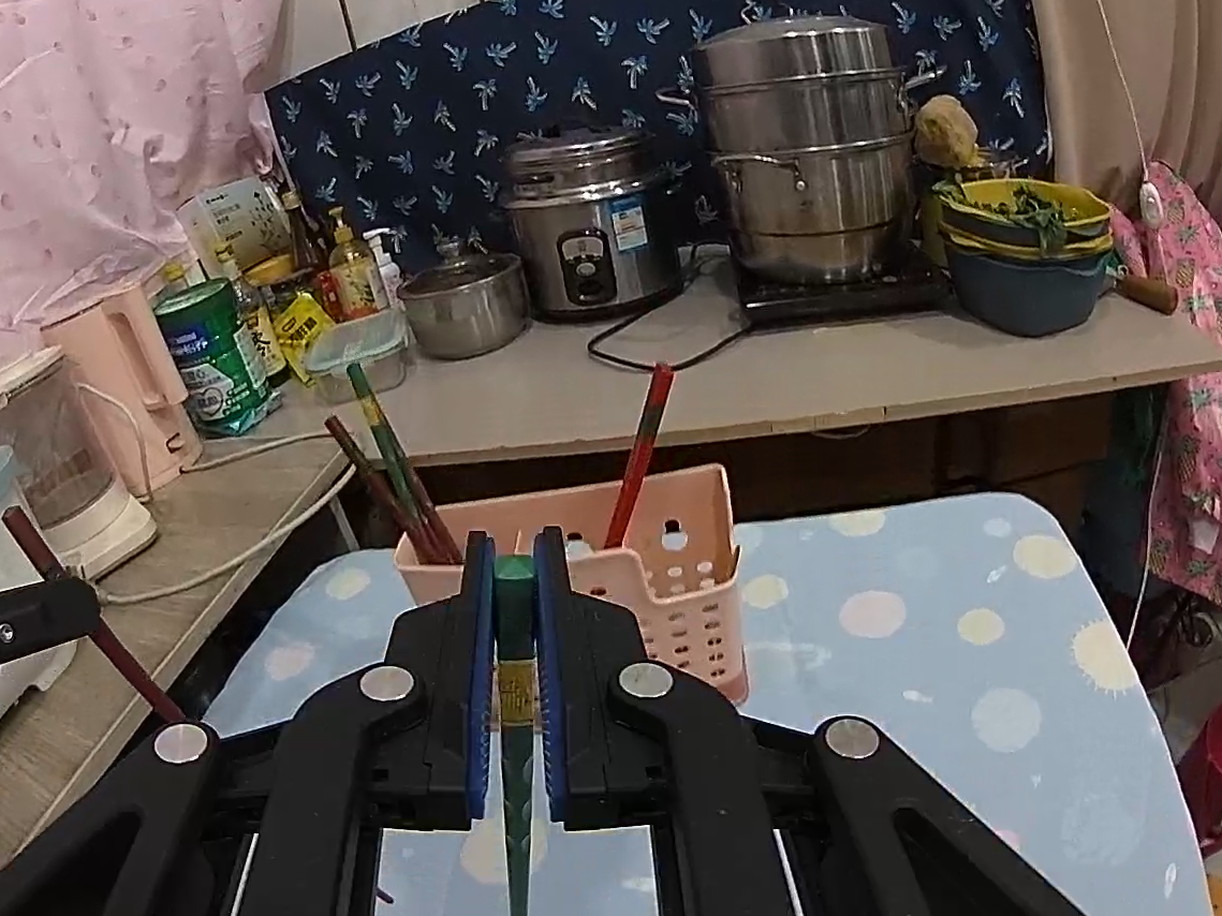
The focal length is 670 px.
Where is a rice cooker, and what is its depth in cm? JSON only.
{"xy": [586, 198], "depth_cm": 86.8}
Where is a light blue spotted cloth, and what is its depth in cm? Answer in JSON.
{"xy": [955, 624], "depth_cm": 35.6}
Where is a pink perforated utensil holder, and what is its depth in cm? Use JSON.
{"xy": [675, 566], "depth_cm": 39.6}
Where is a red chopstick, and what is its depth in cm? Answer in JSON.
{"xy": [663, 372], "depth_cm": 35.0}
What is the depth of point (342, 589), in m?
0.59
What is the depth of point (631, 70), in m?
1.02
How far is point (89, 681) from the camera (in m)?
0.42
